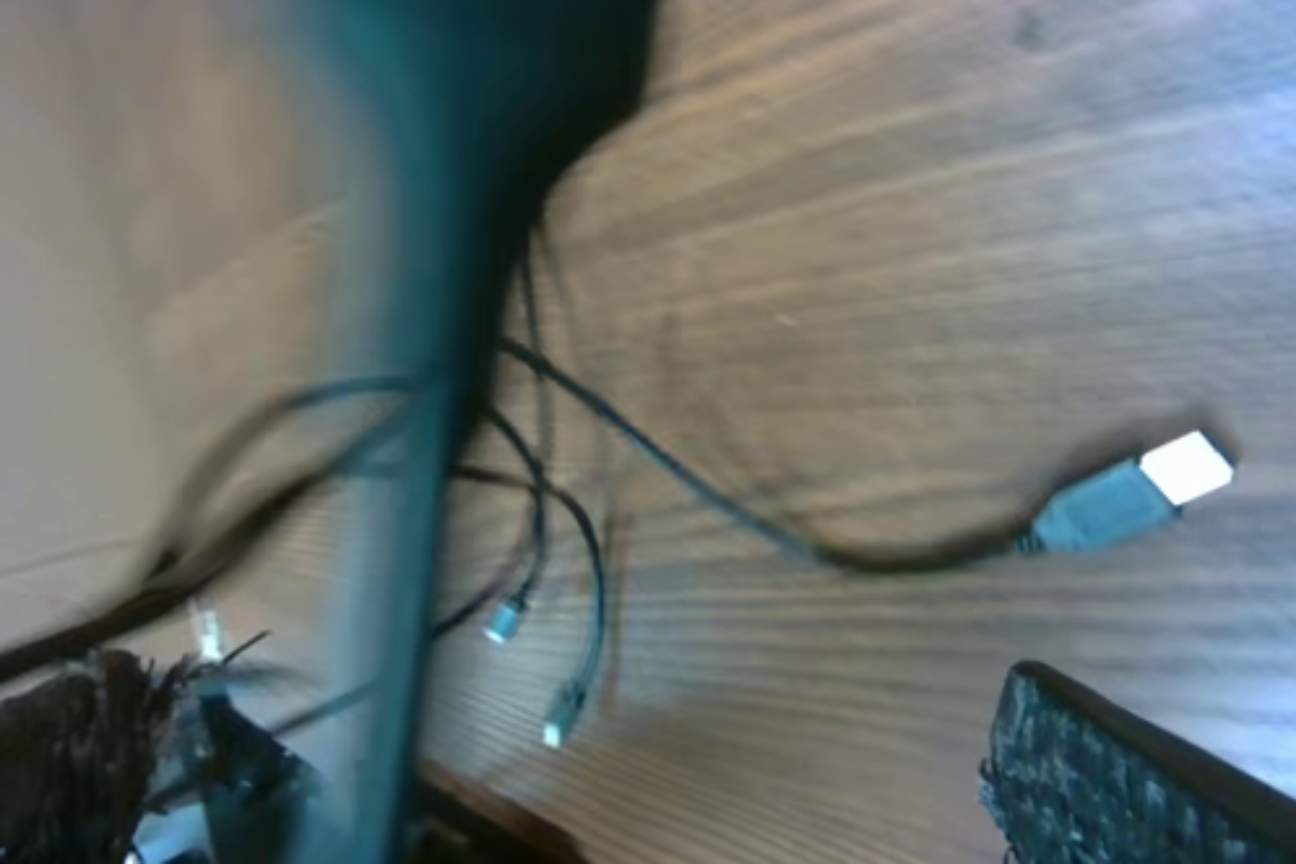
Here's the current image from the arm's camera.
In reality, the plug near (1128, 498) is fifteen millimetres wide.
